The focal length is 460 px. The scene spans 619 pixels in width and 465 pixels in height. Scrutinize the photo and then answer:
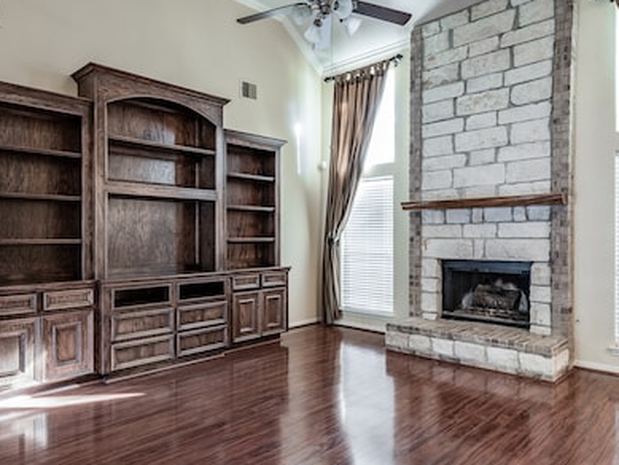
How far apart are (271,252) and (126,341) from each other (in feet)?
7.28

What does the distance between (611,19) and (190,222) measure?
4.81 meters

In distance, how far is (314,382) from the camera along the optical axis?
4.11 meters

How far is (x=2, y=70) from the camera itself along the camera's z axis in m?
4.04

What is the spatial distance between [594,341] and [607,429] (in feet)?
5.22

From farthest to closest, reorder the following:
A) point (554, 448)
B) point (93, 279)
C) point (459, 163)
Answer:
point (459, 163)
point (93, 279)
point (554, 448)

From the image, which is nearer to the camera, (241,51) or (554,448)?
(554,448)

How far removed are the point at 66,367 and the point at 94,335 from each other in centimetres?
34

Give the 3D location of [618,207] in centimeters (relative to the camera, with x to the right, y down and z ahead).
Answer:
(293, -23, 435)

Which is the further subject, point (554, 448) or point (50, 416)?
point (50, 416)

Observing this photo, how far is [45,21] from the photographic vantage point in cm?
429

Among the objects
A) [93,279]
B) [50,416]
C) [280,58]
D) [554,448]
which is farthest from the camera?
[280,58]

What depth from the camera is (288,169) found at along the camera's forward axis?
6.52 m

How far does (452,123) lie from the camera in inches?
213

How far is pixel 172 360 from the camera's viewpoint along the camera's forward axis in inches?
180

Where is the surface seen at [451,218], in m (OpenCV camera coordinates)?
(1.66, -0.16, 5.38)

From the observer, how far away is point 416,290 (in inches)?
223

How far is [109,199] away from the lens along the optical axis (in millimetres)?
4787

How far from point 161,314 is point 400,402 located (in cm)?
241

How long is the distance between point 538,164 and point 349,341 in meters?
2.94

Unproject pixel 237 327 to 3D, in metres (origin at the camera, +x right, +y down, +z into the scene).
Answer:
(-0.81, 1.08, 5.21)

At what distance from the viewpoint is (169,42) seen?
5.21 m
